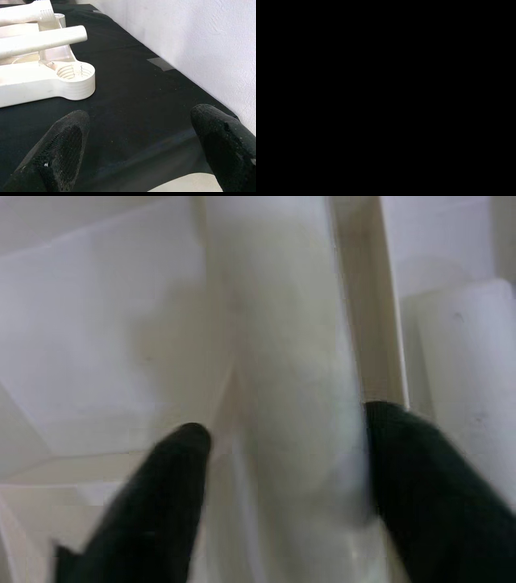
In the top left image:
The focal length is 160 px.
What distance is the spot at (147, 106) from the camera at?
The depth is 0.263m.
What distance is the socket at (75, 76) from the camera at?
The depth is 0.249m.
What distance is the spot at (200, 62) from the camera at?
The depth is 0.345m.
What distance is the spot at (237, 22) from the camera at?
The depth is 0.260m.
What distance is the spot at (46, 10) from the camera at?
The depth is 0.365m.
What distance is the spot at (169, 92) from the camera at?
The depth is 0.304m.
